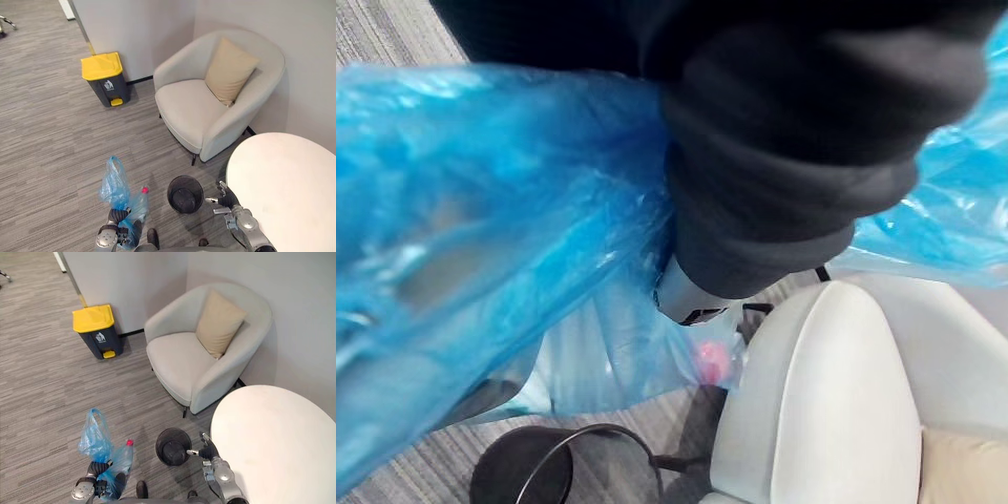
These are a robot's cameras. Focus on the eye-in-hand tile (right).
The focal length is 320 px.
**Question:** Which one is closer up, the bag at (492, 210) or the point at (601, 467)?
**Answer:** bag at (492, 210)

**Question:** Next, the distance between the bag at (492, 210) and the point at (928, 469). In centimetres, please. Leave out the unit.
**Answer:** 105.0

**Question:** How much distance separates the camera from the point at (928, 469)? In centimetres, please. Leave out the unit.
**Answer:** 74.6

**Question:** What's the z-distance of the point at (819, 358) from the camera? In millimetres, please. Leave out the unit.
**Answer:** 648

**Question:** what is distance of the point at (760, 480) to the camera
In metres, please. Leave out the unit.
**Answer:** 0.553

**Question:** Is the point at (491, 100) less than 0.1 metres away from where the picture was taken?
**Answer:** yes

